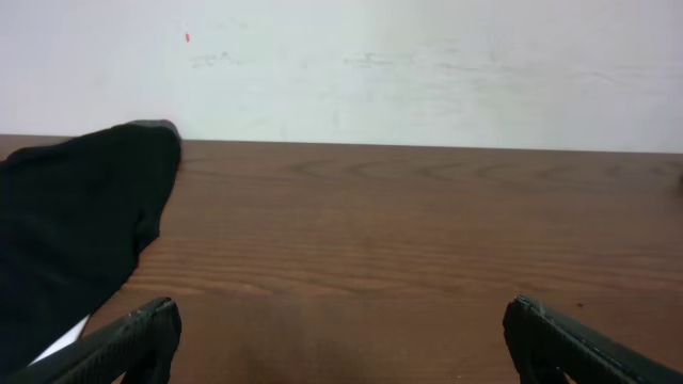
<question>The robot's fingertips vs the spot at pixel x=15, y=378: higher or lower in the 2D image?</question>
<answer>higher</answer>
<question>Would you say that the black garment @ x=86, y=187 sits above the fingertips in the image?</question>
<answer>yes</answer>
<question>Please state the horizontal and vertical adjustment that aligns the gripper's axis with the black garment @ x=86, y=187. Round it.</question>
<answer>left: 31 centimeters, then down: 10 centimeters</answer>
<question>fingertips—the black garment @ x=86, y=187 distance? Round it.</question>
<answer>44 centimeters</answer>
